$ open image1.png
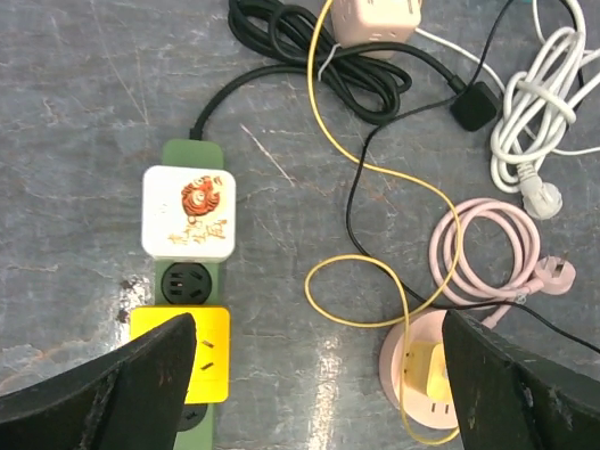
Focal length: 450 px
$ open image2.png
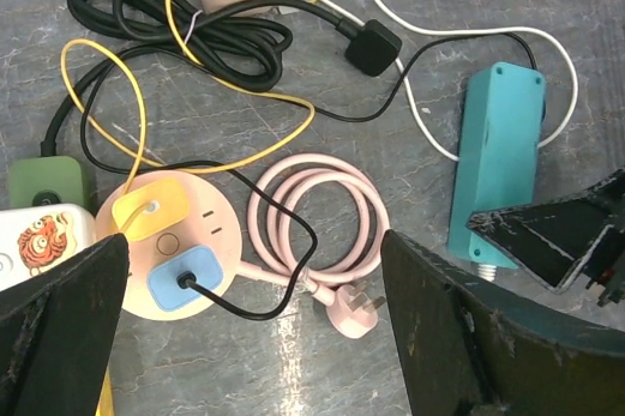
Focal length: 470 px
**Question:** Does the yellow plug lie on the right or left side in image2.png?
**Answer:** left

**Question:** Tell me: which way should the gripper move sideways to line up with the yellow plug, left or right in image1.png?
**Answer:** right

